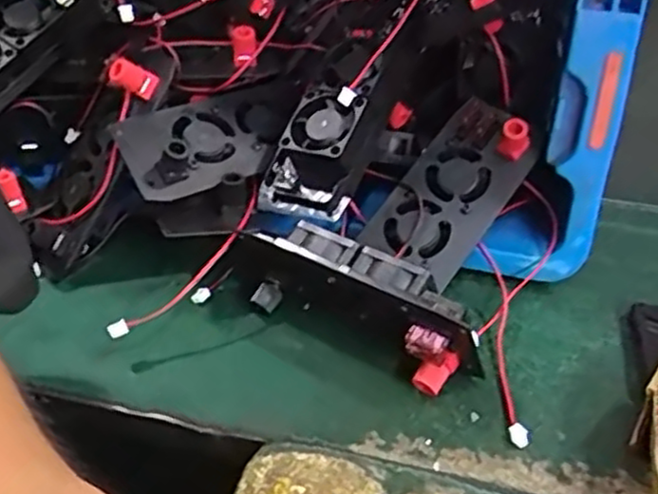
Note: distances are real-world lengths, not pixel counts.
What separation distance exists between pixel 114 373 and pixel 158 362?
0.84 inches

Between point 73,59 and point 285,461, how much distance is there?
29.3cm

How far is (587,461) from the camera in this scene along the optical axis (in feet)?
1.050

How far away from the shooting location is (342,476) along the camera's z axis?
31.3 centimetres

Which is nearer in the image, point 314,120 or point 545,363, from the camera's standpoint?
point 545,363

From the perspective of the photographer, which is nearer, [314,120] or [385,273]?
[385,273]

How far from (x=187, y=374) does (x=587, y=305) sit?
222mm

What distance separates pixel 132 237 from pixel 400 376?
0.199 metres

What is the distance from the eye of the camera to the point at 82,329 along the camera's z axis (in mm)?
409

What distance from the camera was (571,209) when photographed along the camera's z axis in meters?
0.400

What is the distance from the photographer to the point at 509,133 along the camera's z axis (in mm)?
414

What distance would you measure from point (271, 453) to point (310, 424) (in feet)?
0.089

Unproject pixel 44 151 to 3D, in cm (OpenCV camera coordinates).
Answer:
(-18.2, -6.1, 48.7)

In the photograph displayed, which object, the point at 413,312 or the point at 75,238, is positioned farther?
the point at 75,238

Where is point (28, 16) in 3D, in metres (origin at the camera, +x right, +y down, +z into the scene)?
(-0.183, -0.140, 0.463)

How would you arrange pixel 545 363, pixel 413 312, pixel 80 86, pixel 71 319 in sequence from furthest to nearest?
1. pixel 80 86
2. pixel 71 319
3. pixel 545 363
4. pixel 413 312

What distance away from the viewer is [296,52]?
501mm

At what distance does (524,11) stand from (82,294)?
0.970 ft

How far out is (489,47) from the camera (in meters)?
0.422

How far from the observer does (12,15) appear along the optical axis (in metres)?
0.463

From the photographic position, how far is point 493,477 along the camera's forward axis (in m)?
0.315

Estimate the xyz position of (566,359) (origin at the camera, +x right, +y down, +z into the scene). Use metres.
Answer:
(0.121, 0.058, 0.377)

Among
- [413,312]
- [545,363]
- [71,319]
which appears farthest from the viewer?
[71,319]
